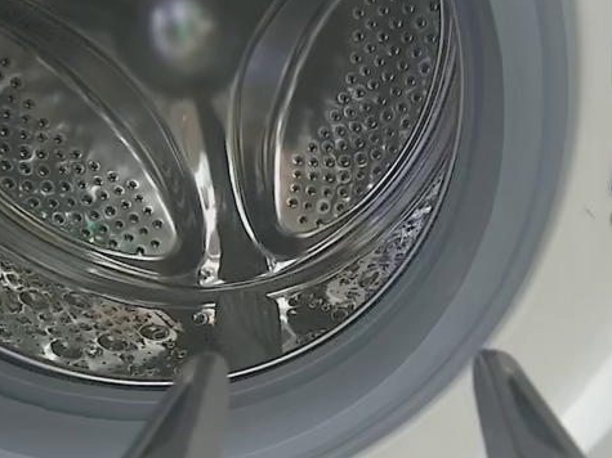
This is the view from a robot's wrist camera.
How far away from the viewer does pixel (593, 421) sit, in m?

0.251m

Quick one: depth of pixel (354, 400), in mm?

253mm

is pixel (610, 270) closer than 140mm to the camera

no

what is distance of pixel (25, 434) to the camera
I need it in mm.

259mm

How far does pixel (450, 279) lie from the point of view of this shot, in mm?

230mm

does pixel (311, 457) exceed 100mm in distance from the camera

yes

